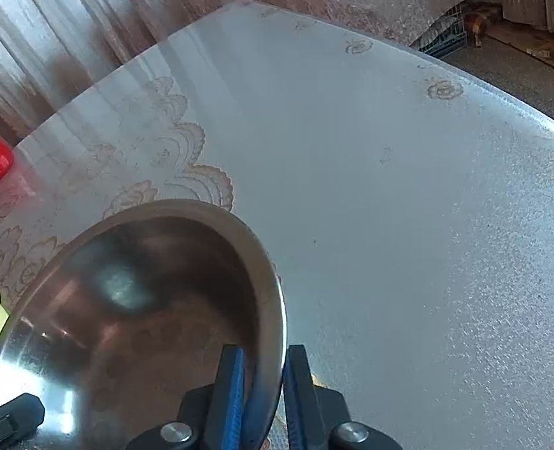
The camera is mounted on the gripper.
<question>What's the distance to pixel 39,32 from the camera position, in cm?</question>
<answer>Roughly 128.5cm.</answer>
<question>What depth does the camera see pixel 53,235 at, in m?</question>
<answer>Roughly 0.329m.</answer>
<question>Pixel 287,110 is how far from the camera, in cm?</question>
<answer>Roughly 30.5cm.</answer>
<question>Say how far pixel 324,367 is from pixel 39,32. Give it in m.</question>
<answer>Roughly 1.754m.</answer>
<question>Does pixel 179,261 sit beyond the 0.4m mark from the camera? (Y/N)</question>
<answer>N.</answer>
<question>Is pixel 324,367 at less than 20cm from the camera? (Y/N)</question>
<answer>Y.</answer>
